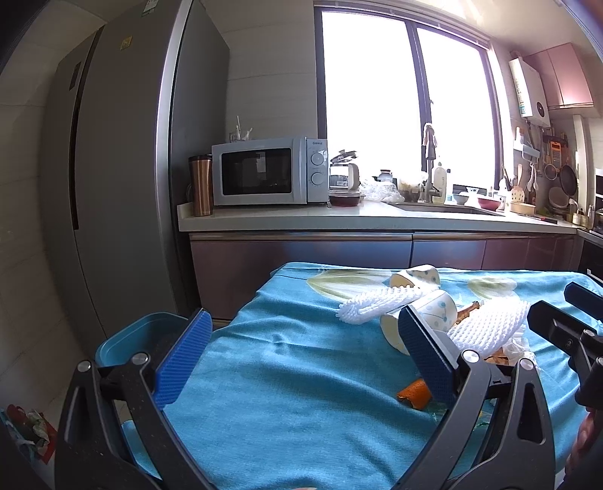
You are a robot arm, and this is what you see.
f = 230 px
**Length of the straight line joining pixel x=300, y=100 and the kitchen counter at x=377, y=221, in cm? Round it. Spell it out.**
eighty-five centimetres

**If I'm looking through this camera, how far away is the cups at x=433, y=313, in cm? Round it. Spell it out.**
twenty-two centimetres

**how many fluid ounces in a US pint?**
There are 16 US fluid ounces in a US pint.

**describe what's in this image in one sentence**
A kitchen with a table covered in a blue cloth holding paper cups, bubble wrap and other clutter, with black gripper jaws in the foreground and a fridge, microwave and sink behind.

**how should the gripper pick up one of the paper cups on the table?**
Gently, so it doesn't get crushed.

